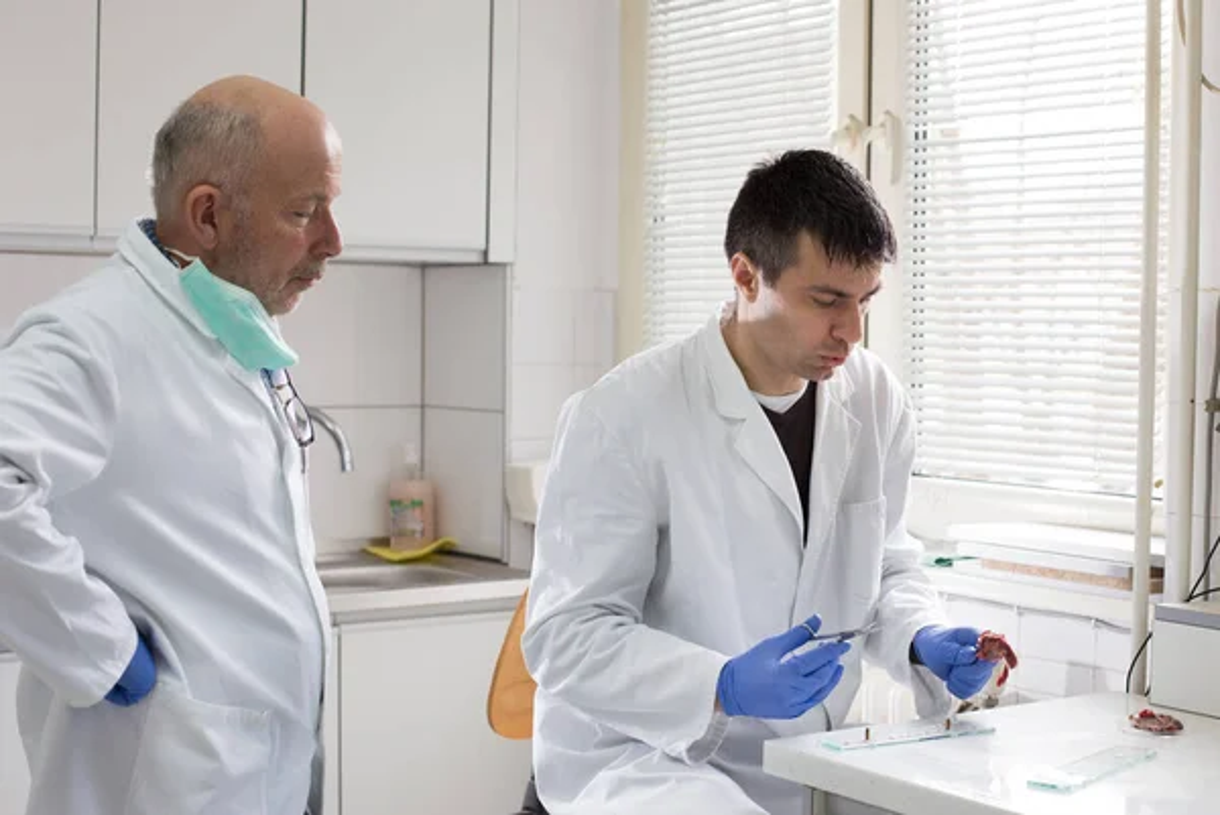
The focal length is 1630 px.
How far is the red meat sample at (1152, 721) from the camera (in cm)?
208.8
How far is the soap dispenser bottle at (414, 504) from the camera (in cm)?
367.8
